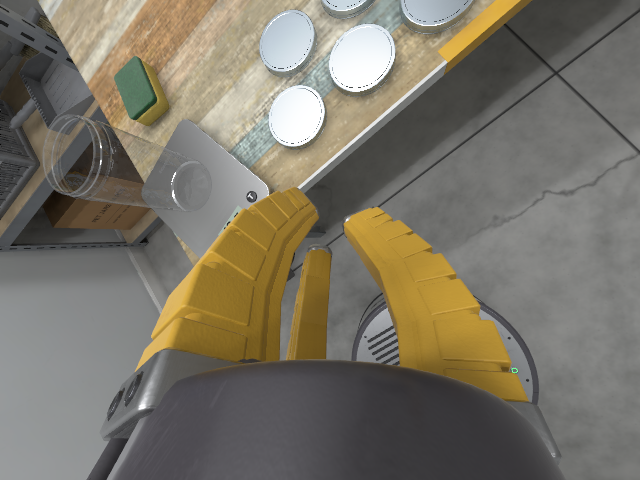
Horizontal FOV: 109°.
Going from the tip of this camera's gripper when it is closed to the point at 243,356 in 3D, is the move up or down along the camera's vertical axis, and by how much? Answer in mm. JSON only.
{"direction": "down", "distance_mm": 28}

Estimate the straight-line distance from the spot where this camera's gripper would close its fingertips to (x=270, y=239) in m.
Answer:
0.06

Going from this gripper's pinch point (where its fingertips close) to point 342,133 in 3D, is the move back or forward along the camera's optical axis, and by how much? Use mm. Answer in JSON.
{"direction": "forward", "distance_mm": 199}

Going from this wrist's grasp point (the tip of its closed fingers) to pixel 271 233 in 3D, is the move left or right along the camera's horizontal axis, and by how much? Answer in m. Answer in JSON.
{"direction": "left", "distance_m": 0.020}

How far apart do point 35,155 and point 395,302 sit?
1.27m

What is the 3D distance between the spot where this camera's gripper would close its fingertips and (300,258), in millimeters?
1043

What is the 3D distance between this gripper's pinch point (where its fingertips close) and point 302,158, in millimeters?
249

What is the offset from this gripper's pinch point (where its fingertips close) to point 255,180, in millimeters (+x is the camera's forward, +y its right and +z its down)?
(220, -103, -87)

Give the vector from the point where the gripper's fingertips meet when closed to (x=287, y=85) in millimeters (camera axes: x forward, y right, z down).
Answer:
(222, -54, -234)

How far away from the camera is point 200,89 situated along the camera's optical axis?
1.327 ft

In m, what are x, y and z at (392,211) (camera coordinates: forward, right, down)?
(1.041, 0.326, -0.128)

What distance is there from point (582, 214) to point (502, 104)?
20.06 inches

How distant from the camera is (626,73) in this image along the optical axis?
0.81 m

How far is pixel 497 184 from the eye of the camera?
926mm

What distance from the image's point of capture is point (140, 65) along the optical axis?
40.1 centimetres

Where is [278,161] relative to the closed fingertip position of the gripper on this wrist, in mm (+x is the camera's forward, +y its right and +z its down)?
(228, -69, -119)

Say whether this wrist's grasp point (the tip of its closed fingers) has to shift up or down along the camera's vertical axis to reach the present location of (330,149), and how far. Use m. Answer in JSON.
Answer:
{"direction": "up", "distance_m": 0.128}

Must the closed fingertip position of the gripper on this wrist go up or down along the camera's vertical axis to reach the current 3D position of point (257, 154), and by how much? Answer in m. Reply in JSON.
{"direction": "up", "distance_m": 0.134}

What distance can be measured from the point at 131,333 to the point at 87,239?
1.875 feet

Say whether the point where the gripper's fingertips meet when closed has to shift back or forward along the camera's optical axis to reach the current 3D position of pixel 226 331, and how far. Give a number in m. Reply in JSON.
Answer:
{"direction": "back", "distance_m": 0.088}
